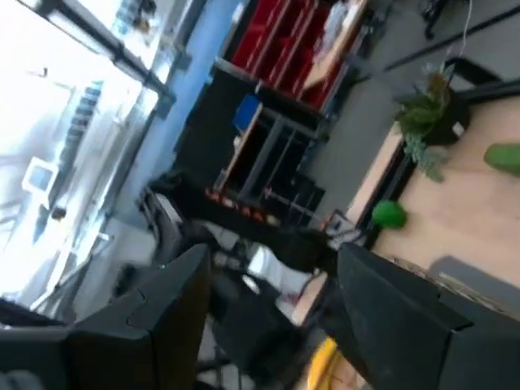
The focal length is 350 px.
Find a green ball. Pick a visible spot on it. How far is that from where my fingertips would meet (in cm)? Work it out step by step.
Where the fingertips would meet: at (273, 256), depth ~ 10.9 cm
Green ball: at (388, 216), depth ~ 61.3 cm
Ahead = object depth - fingertip depth = 61.3 - 10.9 = 50.4 cm
Right of the fingertips ~ 25.1 cm
Down from the fingertips ~ 1.5 cm
Straight-line distance = sqrt(ahead**2 + right**2 + down**2) = sqrt(50.4**2 + 25.1**2 + 1.5**2) = 56.3 cm
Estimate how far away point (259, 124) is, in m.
4.274
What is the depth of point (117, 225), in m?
5.231
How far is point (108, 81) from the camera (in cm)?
397.4
